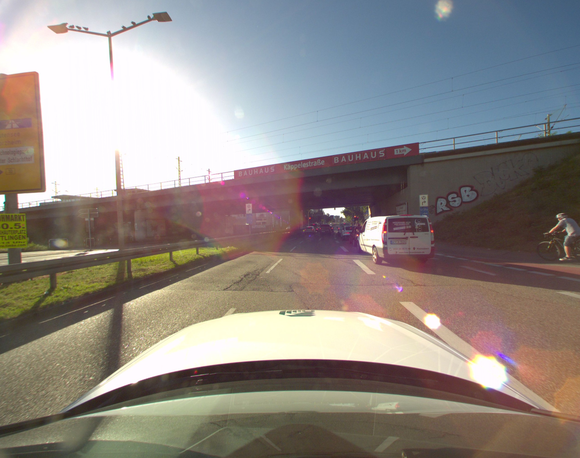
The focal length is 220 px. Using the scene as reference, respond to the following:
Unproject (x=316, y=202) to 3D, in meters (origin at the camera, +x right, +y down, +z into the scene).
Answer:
(3.74, -4.12, 35.80)

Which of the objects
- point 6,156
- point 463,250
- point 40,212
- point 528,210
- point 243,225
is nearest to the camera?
point 6,156

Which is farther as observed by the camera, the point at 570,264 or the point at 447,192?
the point at 447,192

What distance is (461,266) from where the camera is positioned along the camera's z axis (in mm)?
7103

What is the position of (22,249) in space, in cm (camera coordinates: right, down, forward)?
(-2673, 207, 2136)

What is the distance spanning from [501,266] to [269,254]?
8.96 meters

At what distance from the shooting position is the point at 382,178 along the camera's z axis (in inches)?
808

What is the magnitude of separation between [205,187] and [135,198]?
572 inches

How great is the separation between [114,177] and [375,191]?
2391cm

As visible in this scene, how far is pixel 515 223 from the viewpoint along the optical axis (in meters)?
11.1

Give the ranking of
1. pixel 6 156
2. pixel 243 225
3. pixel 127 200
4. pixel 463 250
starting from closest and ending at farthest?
pixel 6 156
pixel 463 250
pixel 127 200
pixel 243 225

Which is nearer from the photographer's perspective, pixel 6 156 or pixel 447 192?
pixel 6 156

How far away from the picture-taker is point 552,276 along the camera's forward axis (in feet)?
17.9

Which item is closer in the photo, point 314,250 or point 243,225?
point 314,250

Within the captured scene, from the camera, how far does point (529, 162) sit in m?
15.3

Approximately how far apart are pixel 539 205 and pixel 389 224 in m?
10.1

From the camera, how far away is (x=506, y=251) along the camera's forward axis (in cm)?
956

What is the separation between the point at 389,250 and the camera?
768 centimetres

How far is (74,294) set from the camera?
4.40 m

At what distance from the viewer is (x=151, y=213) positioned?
33660mm

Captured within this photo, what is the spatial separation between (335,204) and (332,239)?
70.9 ft

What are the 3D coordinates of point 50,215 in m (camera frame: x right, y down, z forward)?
(-46.62, -2.38, 41.46)

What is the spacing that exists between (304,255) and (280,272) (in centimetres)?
369
